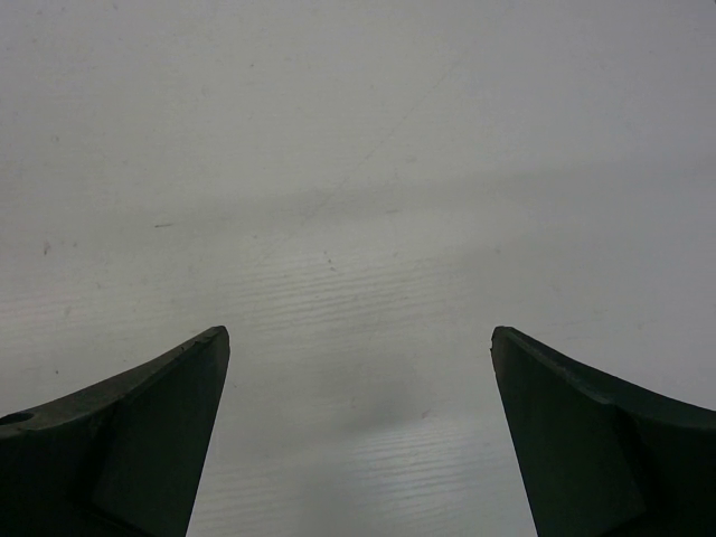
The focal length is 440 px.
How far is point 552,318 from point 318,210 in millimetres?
149

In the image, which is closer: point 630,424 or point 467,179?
point 630,424

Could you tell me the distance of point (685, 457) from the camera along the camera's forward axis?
6.0 cm

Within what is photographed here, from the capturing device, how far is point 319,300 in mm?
245

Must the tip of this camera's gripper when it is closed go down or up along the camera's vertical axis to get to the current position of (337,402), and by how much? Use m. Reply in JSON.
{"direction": "down", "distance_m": 0.050}

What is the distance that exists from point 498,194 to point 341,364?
138 millimetres

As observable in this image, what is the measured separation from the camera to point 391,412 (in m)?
0.24

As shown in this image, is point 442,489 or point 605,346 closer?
point 442,489

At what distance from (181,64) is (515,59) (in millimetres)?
211

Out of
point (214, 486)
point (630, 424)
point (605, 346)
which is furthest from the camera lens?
point (605, 346)

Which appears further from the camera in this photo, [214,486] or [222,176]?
[222,176]

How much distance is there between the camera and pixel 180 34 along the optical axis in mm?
268

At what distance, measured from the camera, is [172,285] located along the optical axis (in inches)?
9.38

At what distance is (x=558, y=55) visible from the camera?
290 mm

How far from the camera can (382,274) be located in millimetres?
251

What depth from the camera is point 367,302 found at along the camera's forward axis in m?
0.25

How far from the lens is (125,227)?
0.24 meters

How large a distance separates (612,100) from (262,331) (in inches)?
10.51

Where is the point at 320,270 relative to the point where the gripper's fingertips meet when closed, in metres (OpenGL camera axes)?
(-0.025, 0.021, -0.099)

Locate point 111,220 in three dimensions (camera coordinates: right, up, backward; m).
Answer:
(-0.142, 0.030, -0.242)

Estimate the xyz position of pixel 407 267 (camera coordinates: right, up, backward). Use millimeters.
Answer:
(23, 4, -253)

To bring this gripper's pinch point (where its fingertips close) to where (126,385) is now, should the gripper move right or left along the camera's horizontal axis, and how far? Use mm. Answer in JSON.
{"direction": "left", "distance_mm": 51}

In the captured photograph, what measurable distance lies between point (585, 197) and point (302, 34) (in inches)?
8.06

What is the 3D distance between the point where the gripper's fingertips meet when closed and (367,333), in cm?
9.5

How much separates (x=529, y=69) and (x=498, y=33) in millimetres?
33

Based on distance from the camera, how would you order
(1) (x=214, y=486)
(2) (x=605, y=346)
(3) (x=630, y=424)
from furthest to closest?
(2) (x=605, y=346)
(1) (x=214, y=486)
(3) (x=630, y=424)

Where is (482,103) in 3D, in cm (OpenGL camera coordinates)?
(7.3, 10.9, -27.8)
